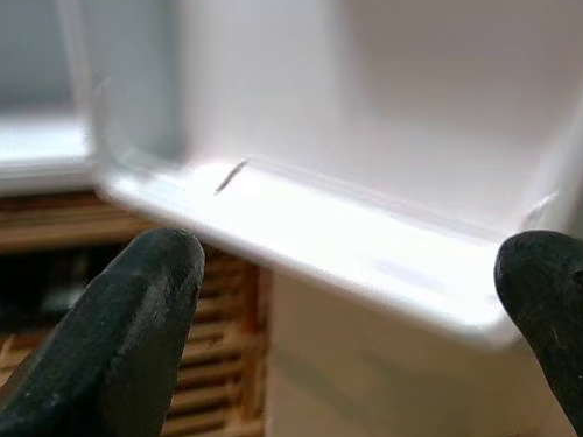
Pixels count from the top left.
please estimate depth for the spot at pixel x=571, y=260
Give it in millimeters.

77

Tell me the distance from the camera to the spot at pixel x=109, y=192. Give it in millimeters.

380

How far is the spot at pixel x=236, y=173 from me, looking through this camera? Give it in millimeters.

380

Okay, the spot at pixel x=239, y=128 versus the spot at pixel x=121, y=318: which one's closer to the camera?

spot at pixel x=121, y=318

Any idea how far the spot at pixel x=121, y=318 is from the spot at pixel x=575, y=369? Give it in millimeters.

72

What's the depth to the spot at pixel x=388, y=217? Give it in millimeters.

314

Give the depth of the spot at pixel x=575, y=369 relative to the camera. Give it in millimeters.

76

